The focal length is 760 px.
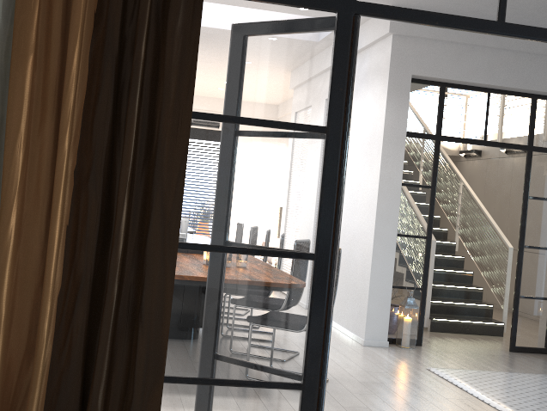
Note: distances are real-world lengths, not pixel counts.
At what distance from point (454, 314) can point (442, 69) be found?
10.4 ft

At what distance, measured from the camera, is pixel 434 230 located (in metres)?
10.8

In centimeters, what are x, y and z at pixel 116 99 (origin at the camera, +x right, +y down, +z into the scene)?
(-55, -37, 262)

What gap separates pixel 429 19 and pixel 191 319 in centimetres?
156

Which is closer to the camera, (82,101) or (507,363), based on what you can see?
(82,101)

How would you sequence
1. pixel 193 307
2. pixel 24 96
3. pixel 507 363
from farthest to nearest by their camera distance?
1. pixel 507 363
2. pixel 193 307
3. pixel 24 96

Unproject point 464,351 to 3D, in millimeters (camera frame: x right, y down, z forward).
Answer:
(1935, 1471, 7802)

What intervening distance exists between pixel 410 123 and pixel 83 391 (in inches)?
226

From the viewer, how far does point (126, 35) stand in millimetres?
2643

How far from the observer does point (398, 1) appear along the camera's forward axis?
10.3 feet

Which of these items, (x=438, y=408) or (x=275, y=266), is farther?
(x=438, y=408)

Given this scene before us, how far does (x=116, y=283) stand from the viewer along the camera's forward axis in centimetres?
255

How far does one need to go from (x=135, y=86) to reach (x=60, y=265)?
2.17ft

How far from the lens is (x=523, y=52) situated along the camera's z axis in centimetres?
779

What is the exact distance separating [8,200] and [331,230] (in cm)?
126

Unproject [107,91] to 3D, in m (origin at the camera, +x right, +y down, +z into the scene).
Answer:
(-0.57, -0.39, 2.59)

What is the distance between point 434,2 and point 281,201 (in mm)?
1054

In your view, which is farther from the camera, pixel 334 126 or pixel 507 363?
pixel 507 363

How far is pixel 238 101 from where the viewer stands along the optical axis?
118 inches

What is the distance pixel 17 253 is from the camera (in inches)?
100

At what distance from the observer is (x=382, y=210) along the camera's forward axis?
753cm

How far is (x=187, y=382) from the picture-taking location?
9.80ft

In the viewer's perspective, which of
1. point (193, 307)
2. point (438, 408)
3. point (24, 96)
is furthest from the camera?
point (438, 408)
